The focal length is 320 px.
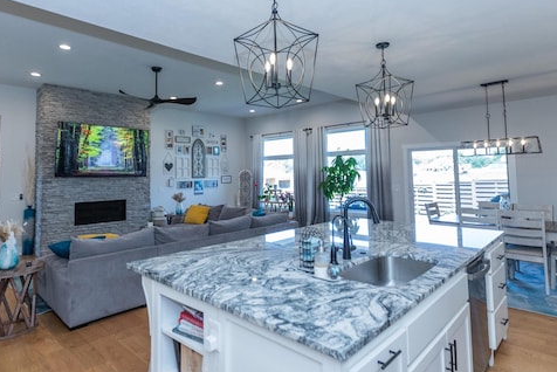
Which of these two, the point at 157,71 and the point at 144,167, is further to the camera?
the point at 144,167

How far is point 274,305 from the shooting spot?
1.26 metres

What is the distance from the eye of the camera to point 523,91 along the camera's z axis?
16.9 ft

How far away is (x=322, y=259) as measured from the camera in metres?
1.83

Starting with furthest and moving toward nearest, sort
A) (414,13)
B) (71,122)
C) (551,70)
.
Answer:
(71,122), (551,70), (414,13)

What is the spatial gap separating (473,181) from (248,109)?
16.4 ft

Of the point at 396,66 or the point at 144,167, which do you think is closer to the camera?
the point at 396,66

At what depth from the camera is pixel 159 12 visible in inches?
92.4

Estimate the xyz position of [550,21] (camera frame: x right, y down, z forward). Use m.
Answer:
(2.29, -1.40, 2.79)

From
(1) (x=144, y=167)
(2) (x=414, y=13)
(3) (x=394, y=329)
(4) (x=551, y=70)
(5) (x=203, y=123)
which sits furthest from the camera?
(5) (x=203, y=123)

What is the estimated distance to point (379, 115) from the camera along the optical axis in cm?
314

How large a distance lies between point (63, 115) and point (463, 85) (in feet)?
21.8

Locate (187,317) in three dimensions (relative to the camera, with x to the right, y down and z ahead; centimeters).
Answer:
(-44, 62, 156)

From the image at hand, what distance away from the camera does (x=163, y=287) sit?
64.1 inches

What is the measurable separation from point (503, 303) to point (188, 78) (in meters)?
5.04

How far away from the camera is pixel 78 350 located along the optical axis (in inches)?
105

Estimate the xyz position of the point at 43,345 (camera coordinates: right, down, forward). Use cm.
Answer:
(-201, 135, 272)

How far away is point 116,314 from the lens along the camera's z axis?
3291 millimetres

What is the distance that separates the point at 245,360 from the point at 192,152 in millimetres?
7151

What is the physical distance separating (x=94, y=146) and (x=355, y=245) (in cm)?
559

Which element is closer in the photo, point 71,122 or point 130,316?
point 130,316

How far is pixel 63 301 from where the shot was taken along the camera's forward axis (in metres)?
2.97

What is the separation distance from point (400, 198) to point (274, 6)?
5.48m
